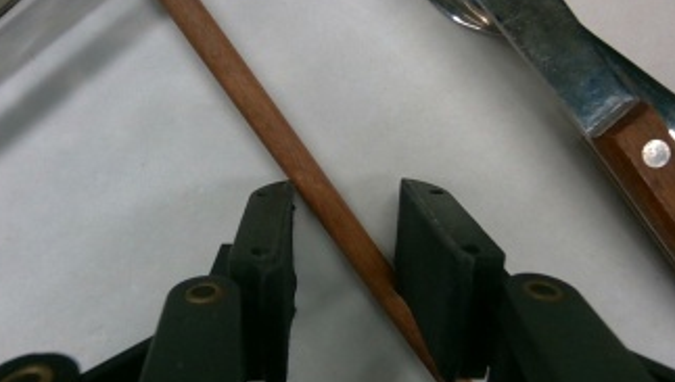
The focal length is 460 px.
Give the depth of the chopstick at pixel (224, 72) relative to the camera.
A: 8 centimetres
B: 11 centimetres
B
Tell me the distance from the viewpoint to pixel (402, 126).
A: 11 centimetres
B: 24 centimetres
A
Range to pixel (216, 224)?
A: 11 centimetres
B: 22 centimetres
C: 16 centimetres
A
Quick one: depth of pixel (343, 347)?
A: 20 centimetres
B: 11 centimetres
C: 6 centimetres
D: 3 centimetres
B
